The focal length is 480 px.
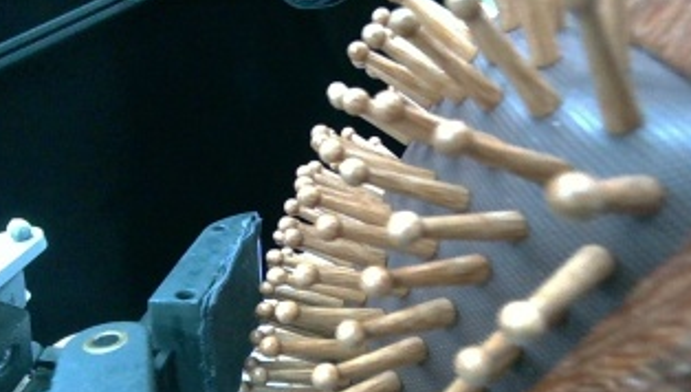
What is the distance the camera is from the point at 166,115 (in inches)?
46.82

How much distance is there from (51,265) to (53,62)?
447mm

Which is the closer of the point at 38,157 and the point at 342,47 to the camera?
the point at 38,157

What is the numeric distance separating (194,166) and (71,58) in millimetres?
360

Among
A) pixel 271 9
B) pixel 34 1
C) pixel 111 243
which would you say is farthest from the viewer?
pixel 271 9

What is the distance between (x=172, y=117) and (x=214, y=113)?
110mm

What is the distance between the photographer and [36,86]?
39.81 inches

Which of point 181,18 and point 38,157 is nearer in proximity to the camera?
point 38,157

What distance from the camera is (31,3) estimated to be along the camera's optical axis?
99.0cm

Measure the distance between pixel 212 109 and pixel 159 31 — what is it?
0.217m

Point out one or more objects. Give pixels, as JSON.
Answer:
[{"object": "wooden pegs", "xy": [412, 230]}]

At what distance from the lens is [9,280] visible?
0.148 m

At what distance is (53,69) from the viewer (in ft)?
3.365

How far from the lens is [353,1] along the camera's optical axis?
56.32 inches

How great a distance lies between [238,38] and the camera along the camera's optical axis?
1.288 m

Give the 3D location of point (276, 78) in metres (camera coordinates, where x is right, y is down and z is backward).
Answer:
(-0.194, -0.330, -1.362)

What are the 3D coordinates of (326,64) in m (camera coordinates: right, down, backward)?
(-0.055, -0.389, -1.444)

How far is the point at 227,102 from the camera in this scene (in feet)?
4.214
